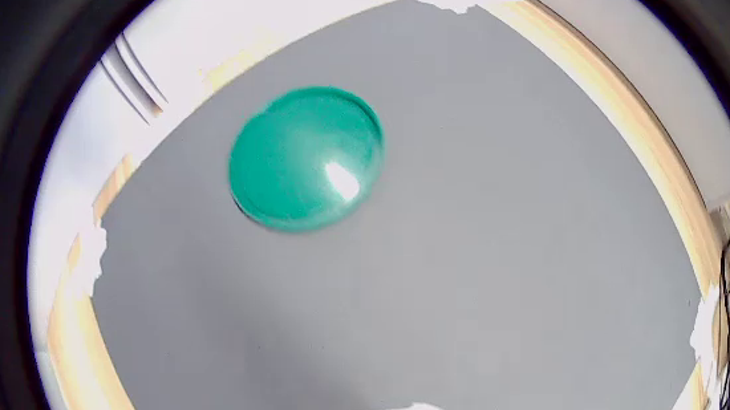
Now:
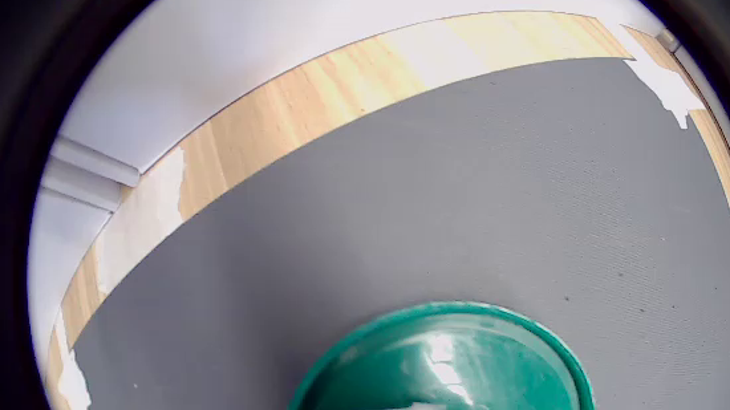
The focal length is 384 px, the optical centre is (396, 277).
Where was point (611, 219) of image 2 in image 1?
[379, 60]
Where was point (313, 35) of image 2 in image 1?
[249, 36]
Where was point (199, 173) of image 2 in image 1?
[202, 94]
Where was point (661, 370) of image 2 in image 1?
[442, 112]
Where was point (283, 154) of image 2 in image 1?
[238, 78]
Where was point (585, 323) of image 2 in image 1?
[367, 94]
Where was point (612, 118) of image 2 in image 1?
[388, 27]
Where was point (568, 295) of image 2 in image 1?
[355, 87]
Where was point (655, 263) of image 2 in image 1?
[416, 69]
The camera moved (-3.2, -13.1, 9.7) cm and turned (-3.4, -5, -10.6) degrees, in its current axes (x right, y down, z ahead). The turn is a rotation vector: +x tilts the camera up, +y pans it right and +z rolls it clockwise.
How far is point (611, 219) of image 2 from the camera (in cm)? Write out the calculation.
Match in image 1: (379, 60)
Lens distortion: too large to triangulate
Depth ≈ 9.4 cm
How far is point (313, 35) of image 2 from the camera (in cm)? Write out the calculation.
Match in image 1: (249, 36)
Lens distortion: too large to triangulate
Depth ≈ 8.6 cm
